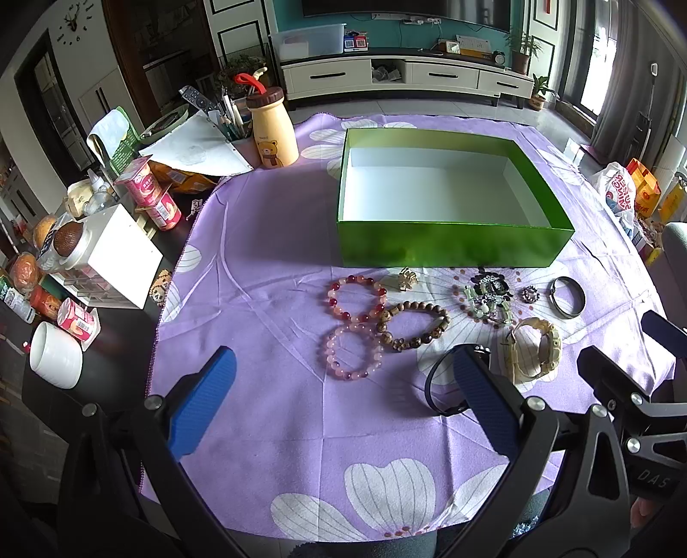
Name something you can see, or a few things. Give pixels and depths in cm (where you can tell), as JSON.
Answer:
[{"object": "cream bear bottle", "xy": [273, 129], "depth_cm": 37.5}, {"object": "brown wooden bead bracelet", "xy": [414, 324]}, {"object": "white carton", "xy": [116, 262], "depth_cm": 24.8}, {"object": "pale pink bead bracelet", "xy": [354, 352]}, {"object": "white mug", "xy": [56, 354]}, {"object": "purple floral cloth", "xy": [266, 275], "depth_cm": 30.4}]

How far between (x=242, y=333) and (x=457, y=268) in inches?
9.92

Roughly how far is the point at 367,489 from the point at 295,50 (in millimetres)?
2003

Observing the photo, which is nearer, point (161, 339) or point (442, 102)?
point (161, 339)

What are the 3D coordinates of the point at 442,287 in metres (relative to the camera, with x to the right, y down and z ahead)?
(0.109, 0.017, 0.276)

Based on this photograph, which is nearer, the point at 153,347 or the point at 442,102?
the point at 153,347

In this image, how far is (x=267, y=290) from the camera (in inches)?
11.50

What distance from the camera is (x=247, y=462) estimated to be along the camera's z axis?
7.36 inches

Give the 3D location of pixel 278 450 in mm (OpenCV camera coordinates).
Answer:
(-60, 162, 195)

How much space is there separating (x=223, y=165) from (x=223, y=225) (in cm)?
10.7

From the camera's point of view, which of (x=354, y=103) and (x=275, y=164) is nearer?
(x=275, y=164)

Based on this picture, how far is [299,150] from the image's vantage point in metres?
0.466

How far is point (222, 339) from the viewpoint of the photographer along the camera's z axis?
26.1 cm

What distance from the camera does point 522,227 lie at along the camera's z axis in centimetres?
22.0

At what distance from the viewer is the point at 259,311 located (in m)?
0.278

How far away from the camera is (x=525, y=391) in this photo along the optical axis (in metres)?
0.199

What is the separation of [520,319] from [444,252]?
0.392 ft

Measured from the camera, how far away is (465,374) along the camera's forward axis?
9.8 centimetres
